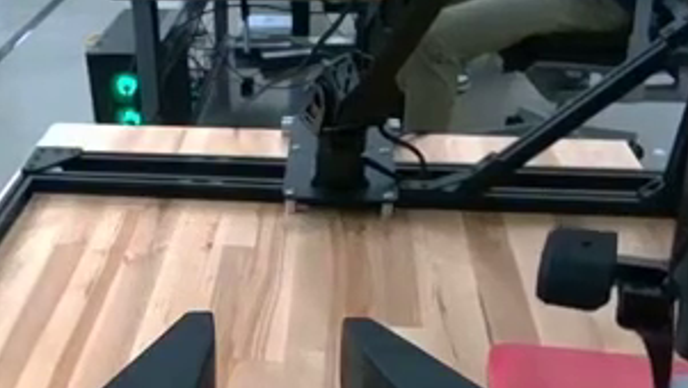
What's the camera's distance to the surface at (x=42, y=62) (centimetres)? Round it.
356 cm
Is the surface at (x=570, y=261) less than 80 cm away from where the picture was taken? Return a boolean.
true
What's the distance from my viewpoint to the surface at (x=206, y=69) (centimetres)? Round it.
283 cm
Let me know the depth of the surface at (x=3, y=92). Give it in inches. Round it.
128 in
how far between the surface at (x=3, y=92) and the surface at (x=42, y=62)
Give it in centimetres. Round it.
37 cm
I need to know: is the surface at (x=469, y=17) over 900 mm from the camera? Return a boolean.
true
